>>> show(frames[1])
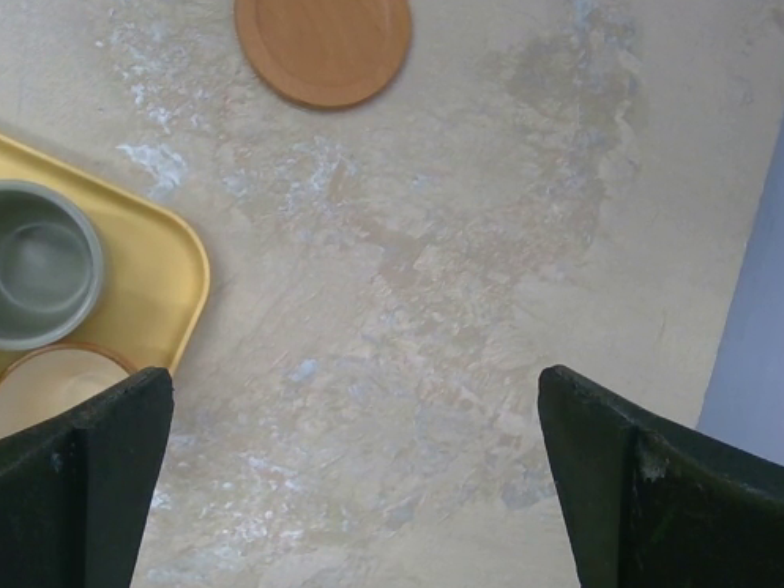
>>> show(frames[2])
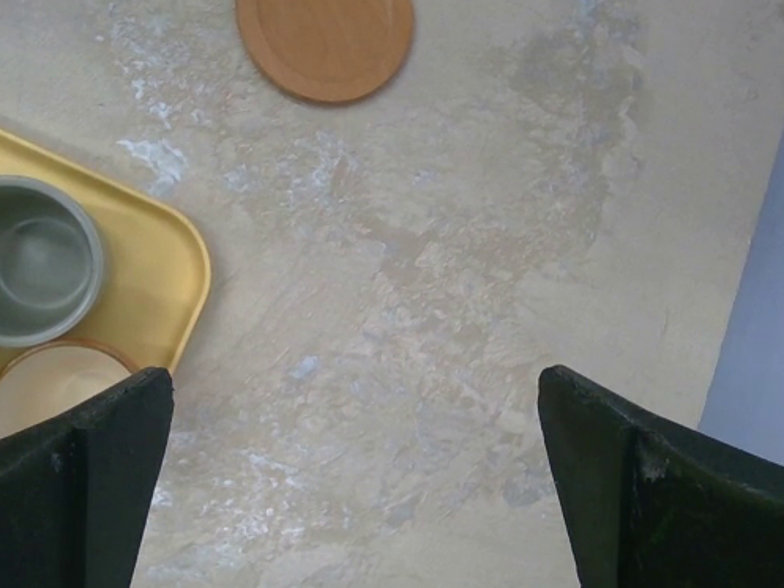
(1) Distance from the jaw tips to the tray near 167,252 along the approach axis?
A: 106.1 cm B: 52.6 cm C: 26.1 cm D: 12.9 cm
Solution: D
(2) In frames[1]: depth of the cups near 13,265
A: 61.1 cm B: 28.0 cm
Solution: B
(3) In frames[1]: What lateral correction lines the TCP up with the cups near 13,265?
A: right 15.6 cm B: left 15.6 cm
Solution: B
